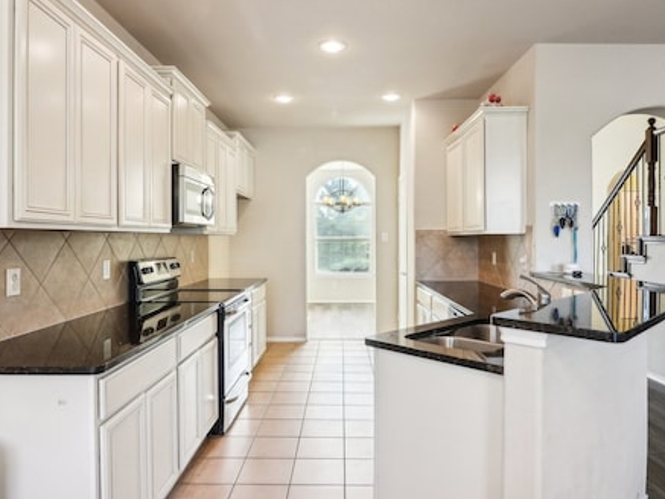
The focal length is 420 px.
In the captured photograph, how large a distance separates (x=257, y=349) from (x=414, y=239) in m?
1.93

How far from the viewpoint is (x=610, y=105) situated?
2.95m

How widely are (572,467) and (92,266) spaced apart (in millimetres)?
2460

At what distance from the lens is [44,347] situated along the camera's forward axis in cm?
169

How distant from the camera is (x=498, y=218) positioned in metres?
3.19

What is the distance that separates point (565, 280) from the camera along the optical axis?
260cm

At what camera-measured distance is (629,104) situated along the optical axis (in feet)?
9.70

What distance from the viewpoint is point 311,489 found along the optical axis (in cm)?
228

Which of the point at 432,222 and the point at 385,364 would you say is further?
the point at 432,222

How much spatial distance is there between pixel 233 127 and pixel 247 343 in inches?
115

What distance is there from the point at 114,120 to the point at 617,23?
119 inches

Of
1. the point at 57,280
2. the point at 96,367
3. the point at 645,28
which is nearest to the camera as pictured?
the point at 96,367

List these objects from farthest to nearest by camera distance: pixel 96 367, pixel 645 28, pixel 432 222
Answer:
pixel 432 222 > pixel 645 28 > pixel 96 367

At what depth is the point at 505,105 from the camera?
3.35 m

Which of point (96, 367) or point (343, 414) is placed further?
point (343, 414)

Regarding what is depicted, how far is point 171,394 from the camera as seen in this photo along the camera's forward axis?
2.12m

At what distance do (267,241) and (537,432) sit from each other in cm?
444

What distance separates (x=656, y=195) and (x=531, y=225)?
2.14 meters

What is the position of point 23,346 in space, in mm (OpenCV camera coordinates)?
(-1219, 380, 1718)

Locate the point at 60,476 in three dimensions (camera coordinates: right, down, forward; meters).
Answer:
(-0.93, 0.77, 1.49)

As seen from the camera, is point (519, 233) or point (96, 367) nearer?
point (96, 367)

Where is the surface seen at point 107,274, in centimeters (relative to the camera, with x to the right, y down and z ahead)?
(-135, 15, 259)

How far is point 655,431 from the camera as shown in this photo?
2837mm
